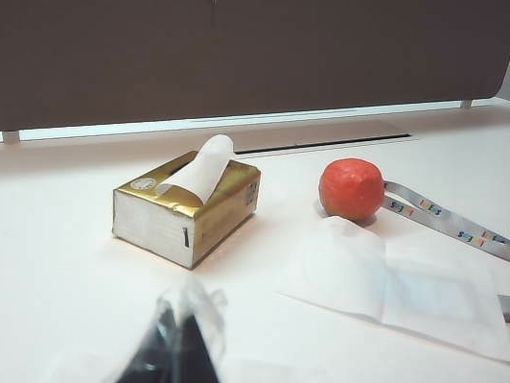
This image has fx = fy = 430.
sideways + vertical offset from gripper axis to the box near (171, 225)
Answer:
3.7 cm to the left and 16.8 cm down.
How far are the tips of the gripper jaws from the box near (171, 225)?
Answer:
30.2 cm.
